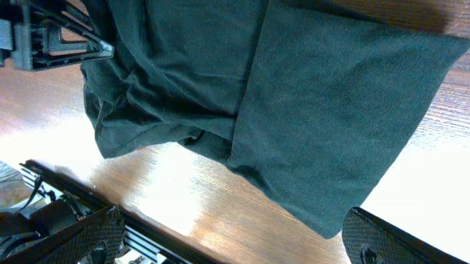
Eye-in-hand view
The garment seen at <294, 95>: how far above or below the gripper axis, as the wrist camera sees it? You need 1.1 centimeters up.
Should the end effector go left or right so it's aligned with the garment seen at <294, 95>? I'm going with right.
Along the gripper's pointing direction, would the garment seen at <294, 95> lie beyond a 20 centimeters advance? No
